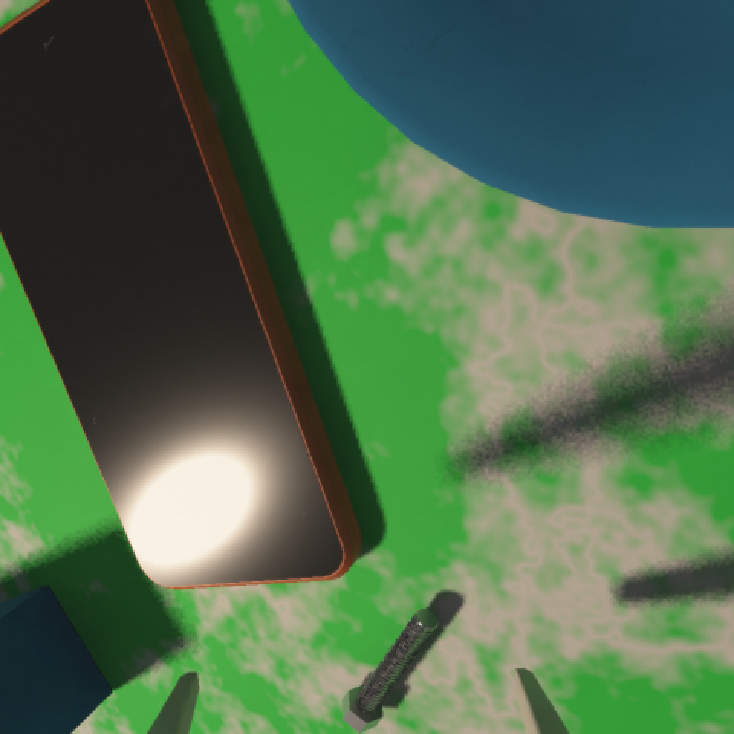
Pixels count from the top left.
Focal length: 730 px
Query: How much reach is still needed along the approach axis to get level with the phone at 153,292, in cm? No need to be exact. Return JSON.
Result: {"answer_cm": 5}
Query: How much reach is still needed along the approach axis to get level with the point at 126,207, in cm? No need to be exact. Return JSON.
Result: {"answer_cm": 5}
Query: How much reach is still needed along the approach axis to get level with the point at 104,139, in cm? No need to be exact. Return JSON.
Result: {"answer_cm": 5}
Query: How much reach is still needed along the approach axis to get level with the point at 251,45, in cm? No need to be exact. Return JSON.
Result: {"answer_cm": 4}
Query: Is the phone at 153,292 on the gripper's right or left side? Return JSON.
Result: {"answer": "left"}
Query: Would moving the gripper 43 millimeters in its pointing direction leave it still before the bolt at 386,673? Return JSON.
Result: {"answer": false}
